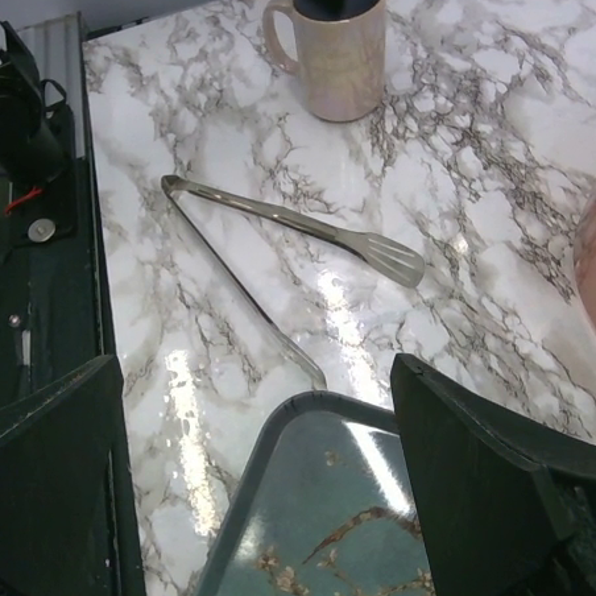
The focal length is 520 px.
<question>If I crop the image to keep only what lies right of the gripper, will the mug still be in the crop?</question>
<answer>yes</answer>
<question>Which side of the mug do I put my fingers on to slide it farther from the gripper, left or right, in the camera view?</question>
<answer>left</answer>
